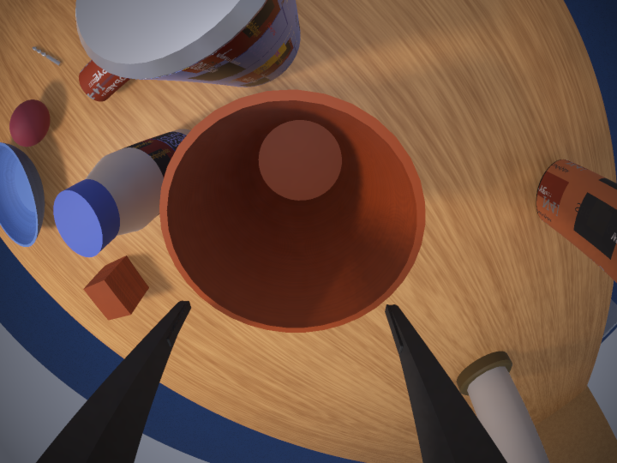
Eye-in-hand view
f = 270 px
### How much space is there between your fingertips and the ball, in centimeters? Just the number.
25.1

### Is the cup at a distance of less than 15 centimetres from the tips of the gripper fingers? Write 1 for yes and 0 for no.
1

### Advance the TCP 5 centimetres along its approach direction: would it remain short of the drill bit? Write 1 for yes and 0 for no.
1

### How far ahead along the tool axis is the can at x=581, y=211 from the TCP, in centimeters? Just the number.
3.7

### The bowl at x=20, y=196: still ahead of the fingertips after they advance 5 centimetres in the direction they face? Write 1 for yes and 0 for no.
1

